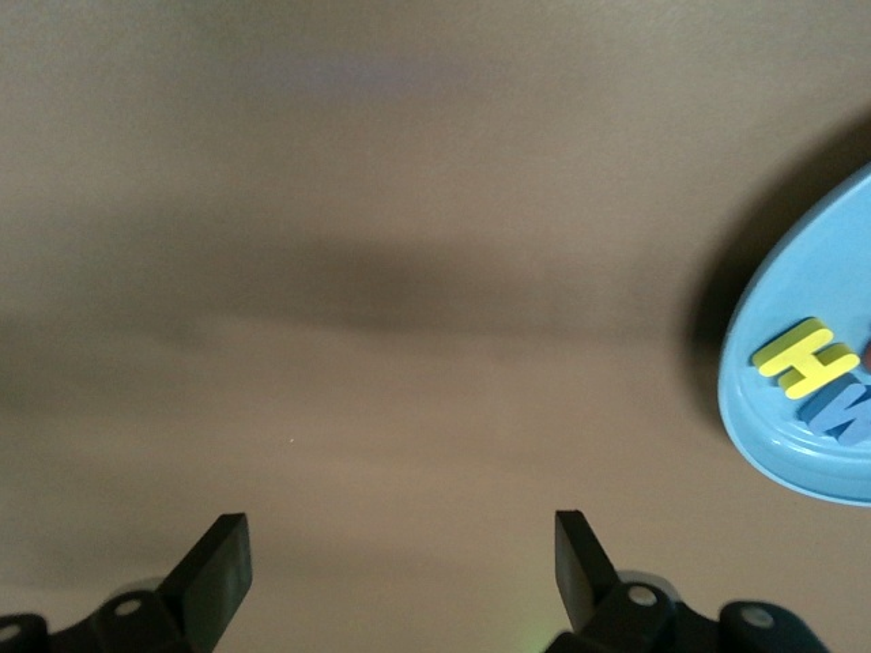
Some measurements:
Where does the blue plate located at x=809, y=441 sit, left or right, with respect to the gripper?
right
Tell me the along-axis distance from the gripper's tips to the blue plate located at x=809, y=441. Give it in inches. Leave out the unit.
3.4
